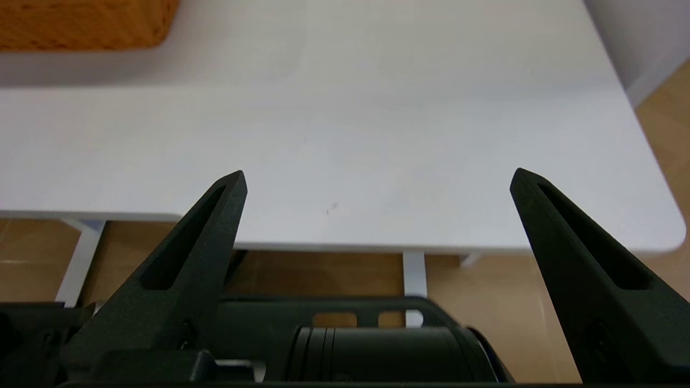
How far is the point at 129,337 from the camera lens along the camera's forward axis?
6.6 cm

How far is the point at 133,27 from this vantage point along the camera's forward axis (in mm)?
360

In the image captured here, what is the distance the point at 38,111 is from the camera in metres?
0.357

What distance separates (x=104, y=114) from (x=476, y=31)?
411mm

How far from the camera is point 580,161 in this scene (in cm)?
30.8

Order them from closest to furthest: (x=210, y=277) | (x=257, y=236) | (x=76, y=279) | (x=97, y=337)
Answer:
(x=97, y=337) < (x=210, y=277) < (x=257, y=236) < (x=76, y=279)

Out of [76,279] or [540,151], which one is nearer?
[540,151]

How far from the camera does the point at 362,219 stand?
28.7 cm

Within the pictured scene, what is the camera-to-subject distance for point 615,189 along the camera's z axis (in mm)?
294

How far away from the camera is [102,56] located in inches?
15.53

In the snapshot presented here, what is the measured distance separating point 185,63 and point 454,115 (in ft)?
0.970

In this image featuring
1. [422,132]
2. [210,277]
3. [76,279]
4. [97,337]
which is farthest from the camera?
[76,279]

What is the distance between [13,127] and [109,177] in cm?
13.1

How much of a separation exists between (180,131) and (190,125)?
0.035ft

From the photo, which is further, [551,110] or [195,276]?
[551,110]

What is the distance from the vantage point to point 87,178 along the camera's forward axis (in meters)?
0.315

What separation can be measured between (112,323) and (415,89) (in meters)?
0.338

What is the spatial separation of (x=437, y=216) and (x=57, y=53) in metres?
0.459

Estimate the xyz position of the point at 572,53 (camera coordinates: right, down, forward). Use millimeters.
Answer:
(244, -152, 372)

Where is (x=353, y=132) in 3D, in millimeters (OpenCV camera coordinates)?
(7, -59, 332)

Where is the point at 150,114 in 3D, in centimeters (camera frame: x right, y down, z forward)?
(-19.7, -8.1, 35.0)

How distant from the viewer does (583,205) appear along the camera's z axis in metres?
0.287

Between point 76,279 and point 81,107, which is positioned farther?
point 76,279
